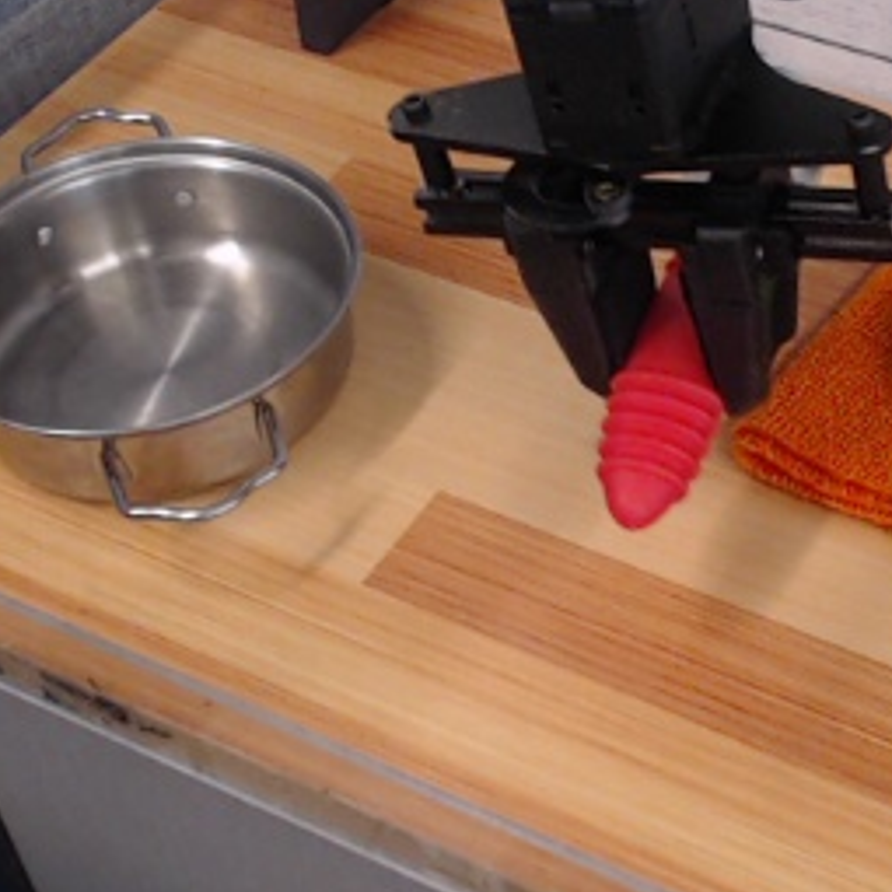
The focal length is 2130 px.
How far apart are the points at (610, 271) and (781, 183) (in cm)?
4.6
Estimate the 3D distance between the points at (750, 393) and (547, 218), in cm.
5.5
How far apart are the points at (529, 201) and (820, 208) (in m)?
0.06
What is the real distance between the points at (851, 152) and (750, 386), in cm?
6.3
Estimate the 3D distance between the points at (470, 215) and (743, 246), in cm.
6.3
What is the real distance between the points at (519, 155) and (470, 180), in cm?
2.7
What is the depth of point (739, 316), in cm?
41.2
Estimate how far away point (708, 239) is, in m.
0.40
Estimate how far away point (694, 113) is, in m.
0.40
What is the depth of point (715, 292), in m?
0.41
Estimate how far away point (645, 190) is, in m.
0.42
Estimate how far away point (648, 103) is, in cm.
38.3
